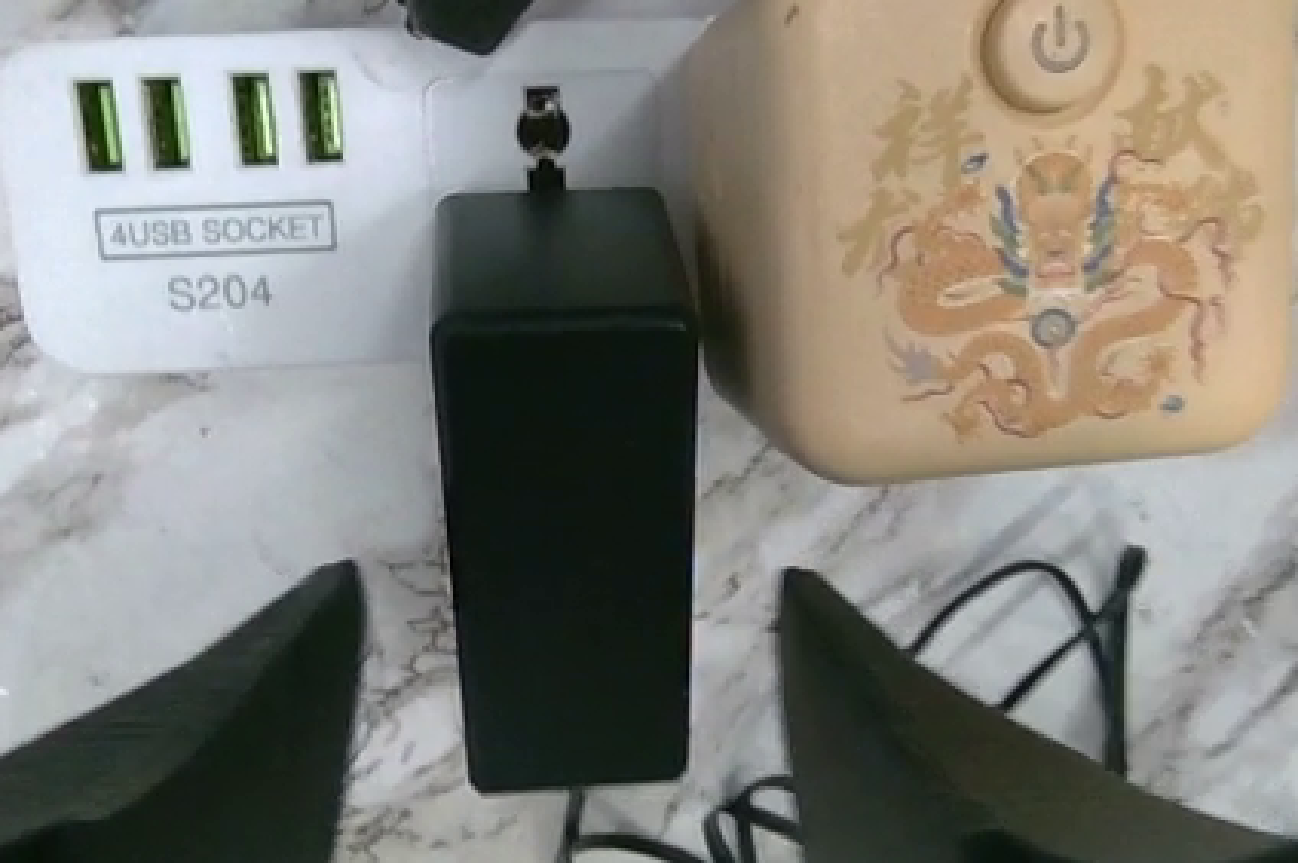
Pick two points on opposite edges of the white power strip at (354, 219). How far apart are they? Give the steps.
Actual span ≈ 4.7 cm
Edges: (347, 32), (360, 362)
Span in pixels = √((360 - 347)² + (362 - 32)²) = 330 px
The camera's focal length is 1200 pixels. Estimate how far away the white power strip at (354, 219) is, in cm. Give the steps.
Depth = focal length × actual span / span in pixels = 1200 × 4.7 / 330 = 17.1 cm
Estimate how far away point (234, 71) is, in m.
0.17
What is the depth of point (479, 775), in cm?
15.7
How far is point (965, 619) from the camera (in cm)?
23.5
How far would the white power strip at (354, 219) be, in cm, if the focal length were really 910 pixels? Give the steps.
Depth = focal length × actual span / span in pixels = 910 × 4.7 / 330 = 13.0 cm
